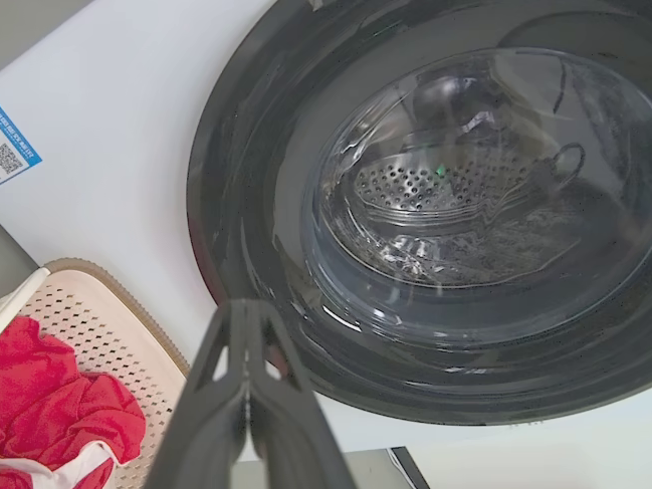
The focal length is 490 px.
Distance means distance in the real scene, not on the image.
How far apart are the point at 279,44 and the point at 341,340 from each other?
0.308 meters

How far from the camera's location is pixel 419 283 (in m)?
0.544

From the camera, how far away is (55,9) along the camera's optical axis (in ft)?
2.142

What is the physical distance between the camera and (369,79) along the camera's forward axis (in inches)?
15.36

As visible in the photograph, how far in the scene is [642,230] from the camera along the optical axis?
443mm

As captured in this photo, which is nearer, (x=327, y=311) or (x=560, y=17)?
(x=560, y=17)

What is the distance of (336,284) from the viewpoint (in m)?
0.520

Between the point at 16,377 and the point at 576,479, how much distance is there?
1443 mm

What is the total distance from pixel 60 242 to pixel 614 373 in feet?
1.876

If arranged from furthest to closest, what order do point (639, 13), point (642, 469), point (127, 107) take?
point (642, 469), point (127, 107), point (639, 13)

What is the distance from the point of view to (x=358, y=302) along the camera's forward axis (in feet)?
1.742

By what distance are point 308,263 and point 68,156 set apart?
25.8 cm

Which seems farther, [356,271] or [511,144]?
[356,271]

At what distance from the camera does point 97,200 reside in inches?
18.43

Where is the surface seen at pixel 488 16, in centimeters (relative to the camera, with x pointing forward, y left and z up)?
(35.4, -11.0, 15.7)

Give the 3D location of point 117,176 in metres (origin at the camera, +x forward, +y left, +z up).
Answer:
(0.450, 0.201, 0.066)

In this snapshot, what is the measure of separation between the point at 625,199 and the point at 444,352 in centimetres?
21.8

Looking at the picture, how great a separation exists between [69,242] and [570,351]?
52.4 centimetres

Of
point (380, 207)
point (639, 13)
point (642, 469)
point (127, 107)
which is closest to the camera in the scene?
point (639, 13)

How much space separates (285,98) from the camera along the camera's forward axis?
38.9 centimetres

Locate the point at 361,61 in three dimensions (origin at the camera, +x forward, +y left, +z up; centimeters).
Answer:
(37.6, -2.5, 13.8)

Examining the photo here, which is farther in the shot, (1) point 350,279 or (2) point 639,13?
(1) point 350,279

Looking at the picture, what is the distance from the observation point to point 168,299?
1.776 feet
